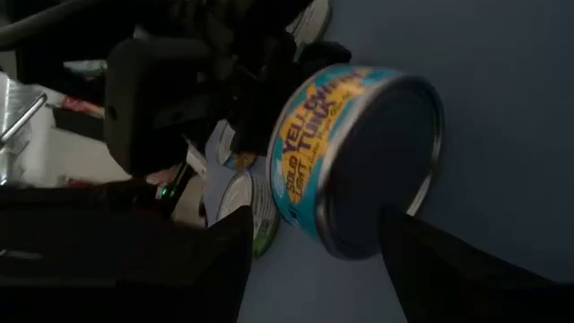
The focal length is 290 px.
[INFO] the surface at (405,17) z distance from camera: 21 cm.
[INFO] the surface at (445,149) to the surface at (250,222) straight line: 12 cm.
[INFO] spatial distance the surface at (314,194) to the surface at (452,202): 8 cm.
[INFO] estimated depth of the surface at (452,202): 14 cm.
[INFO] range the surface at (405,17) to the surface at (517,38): 9 cm.
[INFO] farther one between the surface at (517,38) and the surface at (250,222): The surface at (517,38).
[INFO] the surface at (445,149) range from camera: 15 cm.
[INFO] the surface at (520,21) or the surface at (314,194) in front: The surface at (314,194).
